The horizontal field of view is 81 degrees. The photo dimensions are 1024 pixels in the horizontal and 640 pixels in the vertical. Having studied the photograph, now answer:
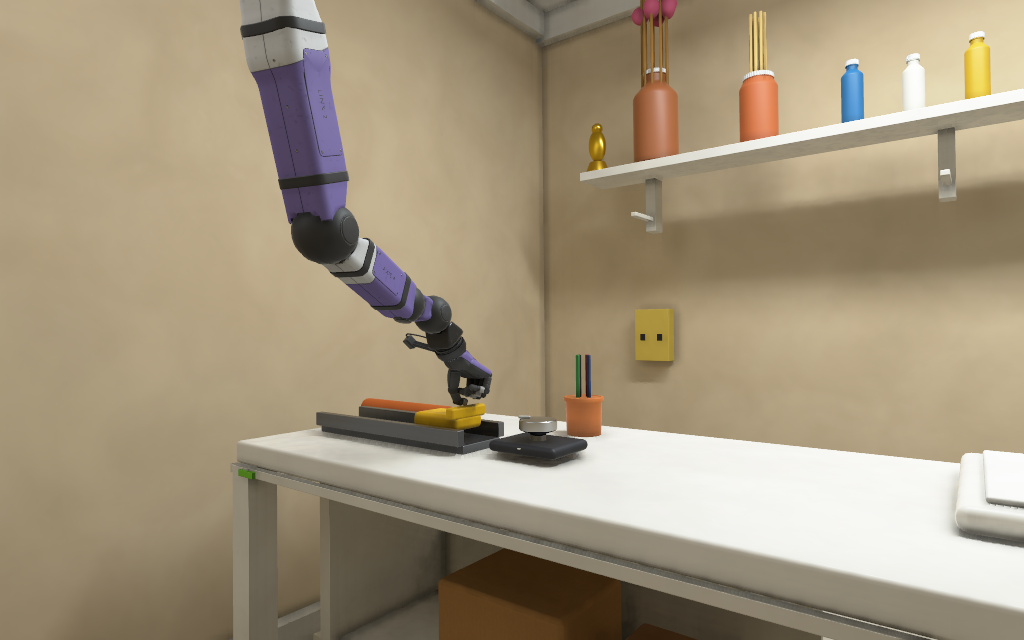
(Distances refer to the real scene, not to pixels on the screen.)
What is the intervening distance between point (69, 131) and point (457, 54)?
157.3 centimetres

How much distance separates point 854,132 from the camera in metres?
1.921

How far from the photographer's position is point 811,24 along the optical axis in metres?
2.336

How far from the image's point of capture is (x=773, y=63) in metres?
2.421

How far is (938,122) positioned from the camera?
183.2 cm

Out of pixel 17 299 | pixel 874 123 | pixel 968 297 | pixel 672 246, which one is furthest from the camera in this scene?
pixel 672 246

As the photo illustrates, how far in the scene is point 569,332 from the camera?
301.0 centimetres

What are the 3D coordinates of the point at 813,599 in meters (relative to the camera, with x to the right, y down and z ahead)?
(0.324, 0.301, 0.645)

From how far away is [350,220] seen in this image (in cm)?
90.2

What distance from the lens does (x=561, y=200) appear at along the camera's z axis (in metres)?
3.041

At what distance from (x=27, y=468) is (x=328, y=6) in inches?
65.61

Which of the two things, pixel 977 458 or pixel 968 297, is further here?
pixel 968 297

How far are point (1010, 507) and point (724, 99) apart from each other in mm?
2178

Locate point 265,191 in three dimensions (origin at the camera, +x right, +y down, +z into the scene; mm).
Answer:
(-777, -405, 1888)

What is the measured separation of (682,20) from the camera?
265.5 centimetres

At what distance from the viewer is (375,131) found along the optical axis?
7.351 ft

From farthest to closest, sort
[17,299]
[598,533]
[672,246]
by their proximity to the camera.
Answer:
[672,246] > [17,299] > [598,533]

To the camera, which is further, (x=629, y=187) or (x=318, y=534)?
(x=629, y=187)

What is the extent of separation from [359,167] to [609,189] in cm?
123.8

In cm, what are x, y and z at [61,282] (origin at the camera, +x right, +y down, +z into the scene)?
(-109.9, -9.2, 146.3)

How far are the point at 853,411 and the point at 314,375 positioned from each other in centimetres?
196.3

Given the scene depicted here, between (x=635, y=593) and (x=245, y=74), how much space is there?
6.010 feet

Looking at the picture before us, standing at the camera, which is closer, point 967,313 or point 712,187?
point 967,313
